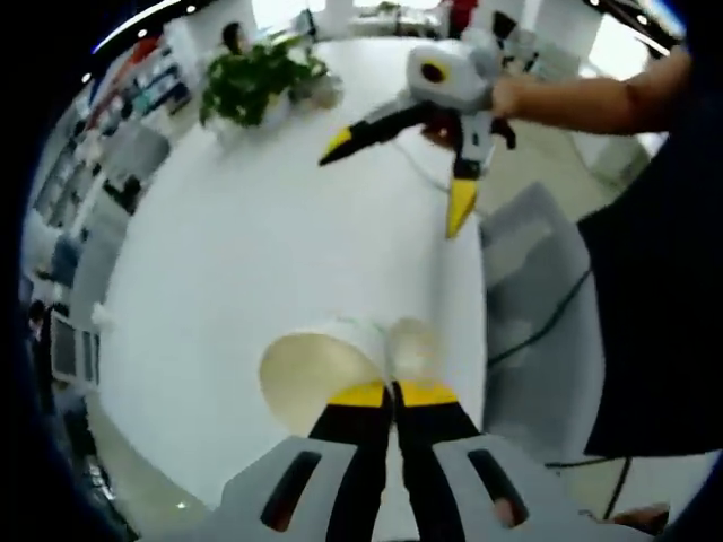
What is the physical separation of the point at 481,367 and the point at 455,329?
77mm

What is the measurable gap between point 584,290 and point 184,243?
0.81 meters

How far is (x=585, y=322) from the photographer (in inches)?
9.19

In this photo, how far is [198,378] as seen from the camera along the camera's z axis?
1.098 ft

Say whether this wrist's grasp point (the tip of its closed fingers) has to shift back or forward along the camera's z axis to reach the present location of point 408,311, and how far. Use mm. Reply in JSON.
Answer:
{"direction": "forward", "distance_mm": 254}

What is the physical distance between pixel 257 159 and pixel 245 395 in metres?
0.57

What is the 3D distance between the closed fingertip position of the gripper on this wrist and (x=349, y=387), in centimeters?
3.5

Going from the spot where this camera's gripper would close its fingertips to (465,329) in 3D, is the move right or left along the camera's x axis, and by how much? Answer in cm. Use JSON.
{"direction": "right", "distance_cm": 13.1}

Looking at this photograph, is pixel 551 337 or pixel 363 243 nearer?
pixel 551 337

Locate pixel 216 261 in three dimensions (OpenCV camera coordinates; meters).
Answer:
(-0.362, -0.034, 0.421)

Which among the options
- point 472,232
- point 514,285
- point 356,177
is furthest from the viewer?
point 356,177

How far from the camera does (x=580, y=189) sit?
152.4 cm

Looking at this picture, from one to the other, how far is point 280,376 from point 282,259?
359 millimetres

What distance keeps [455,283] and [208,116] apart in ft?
2.58

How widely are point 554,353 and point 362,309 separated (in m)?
0.31

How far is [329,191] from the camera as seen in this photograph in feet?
1.54

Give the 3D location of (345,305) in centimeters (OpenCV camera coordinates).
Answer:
(-6.5, 4.5, 38.4)

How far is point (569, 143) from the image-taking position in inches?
70.12

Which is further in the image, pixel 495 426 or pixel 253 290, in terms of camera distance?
pixel 253 290

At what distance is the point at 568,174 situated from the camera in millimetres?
1594

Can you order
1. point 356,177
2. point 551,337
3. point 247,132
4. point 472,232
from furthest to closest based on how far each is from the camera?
point 247,132 > point 356,177 > point 472,232 > point 551,337

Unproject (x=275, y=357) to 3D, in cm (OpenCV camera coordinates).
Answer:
(-5.0, 3.6, 9.7)

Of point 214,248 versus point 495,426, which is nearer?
point 495,426

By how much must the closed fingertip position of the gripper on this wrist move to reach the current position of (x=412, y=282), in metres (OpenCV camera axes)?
(0.047, -0.042, 0.270)

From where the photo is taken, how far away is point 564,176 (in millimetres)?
1575

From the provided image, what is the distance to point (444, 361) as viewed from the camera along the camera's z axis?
34.9 cm

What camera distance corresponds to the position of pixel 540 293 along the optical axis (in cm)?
31.9
